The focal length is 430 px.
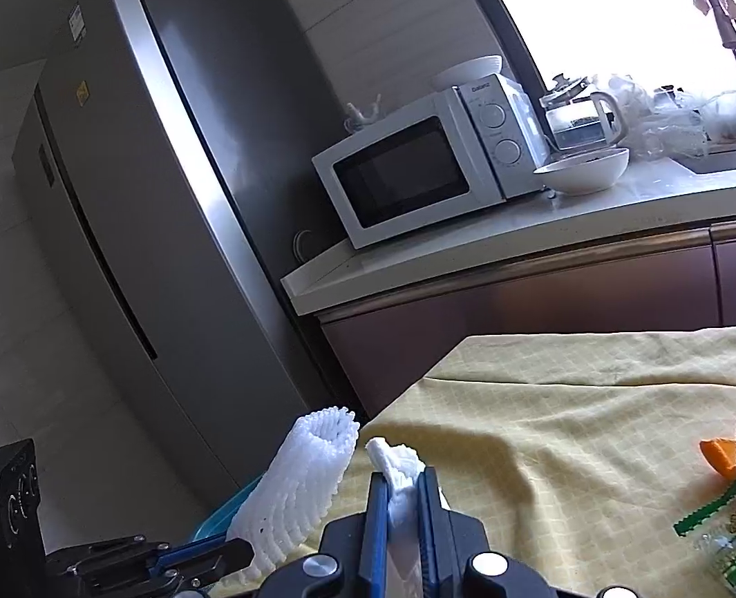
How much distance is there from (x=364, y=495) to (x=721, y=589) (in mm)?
275

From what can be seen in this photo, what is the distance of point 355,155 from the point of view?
0.881 meters

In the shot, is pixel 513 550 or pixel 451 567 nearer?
pixel 451 567

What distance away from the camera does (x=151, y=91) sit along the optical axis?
690 millimetres

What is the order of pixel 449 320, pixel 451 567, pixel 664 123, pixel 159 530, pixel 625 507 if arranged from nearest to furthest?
pixel 451 567, pixel 625 507, pixel 449 320, pixel 664 123, pixel 159 530

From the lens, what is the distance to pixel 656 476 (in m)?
0.203

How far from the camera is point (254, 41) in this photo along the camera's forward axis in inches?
37.65

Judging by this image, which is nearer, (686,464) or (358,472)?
(686,464)

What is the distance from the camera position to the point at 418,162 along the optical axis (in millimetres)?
819

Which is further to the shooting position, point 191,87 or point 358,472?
point 191,87

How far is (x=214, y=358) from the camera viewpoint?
3.014 ft

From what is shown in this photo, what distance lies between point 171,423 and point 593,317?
121.9 centimetres

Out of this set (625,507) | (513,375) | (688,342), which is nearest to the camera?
(625,507)

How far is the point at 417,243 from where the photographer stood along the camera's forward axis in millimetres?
798

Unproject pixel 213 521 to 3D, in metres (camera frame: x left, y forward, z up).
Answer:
(0.211, 0.476, -0.282)

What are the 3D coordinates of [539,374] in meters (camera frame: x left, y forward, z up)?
(-0.159, 0.368, -0.067)

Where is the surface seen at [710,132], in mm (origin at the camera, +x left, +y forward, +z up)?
(-779, 707, 448)

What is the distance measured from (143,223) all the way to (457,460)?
0.836 m

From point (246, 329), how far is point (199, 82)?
21.80 inches

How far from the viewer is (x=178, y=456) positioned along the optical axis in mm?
1315

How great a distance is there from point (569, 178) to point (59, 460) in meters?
1.627

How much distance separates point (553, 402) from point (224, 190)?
0.713 m

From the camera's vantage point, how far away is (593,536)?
18.9 cm
